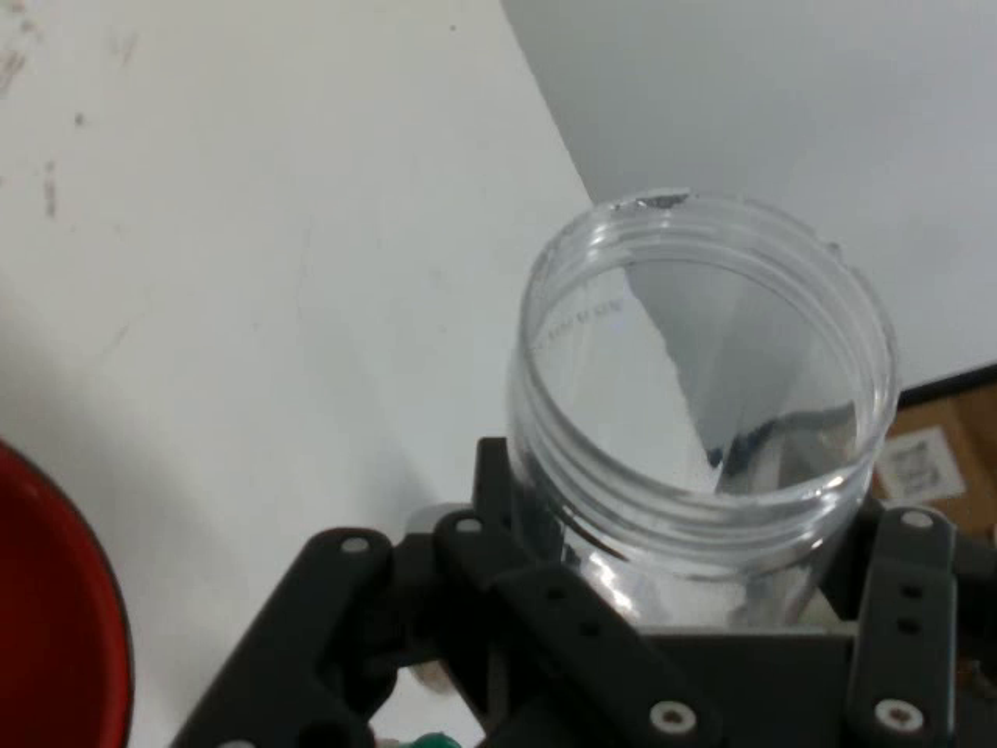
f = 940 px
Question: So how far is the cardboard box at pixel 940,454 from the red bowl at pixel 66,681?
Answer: 122.5 centimeters

